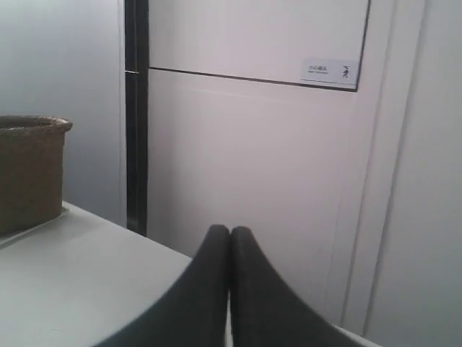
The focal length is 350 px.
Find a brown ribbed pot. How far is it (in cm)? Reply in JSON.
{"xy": [25, 174], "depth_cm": 80.1}
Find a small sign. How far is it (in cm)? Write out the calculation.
Position in the image: (329, 70)
Edges: (302, 69), (357, 75)
Size in the image = sqrt((357 - 302)**2 + (75 - 69)**2) = 55 px
Physical size ~ 15.3 cm
Depth = focal length * physical size / size in the image = 350 * 15.3 / 55 = 97.4 cm
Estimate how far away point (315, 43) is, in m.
0.981
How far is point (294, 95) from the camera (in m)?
1.031
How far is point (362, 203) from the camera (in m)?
0.969
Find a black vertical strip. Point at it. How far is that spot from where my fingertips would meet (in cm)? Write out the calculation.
Where the fingertips would meet: pixel (228, 252), depth ~ 12.0 cm
Black vertical strip: pixel (136, 115), depth ~ 135.3 cm
Forward = object depth - fingertip depth = 135.3 - 12.0 = 123.3 cm
Right of the fingertips ~ -35.4 cm
Down from the fingertips ~ -19.5 cm
Distance = sqrt(forward**2 + right**2 + down**2) = sqrt(123.3**2 + (-35.4)**2 + (-19.5)**2) = 129.8 cm
